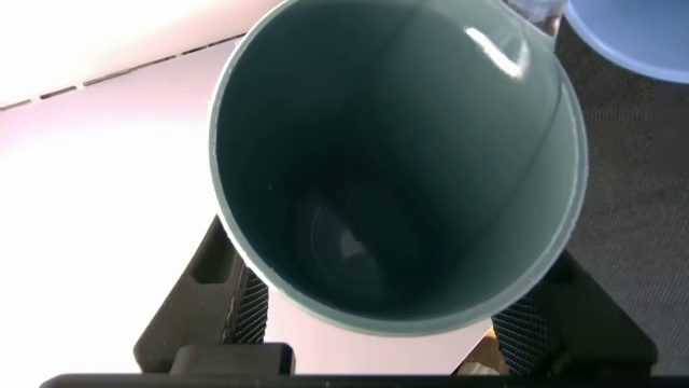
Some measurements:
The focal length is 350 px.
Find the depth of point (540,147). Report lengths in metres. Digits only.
0.080
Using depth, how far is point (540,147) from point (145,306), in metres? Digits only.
0.327
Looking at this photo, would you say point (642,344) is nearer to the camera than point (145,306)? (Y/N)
Y
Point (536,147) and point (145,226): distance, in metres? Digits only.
0.328
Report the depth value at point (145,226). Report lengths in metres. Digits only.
0.318
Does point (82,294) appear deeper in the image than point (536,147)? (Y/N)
Y
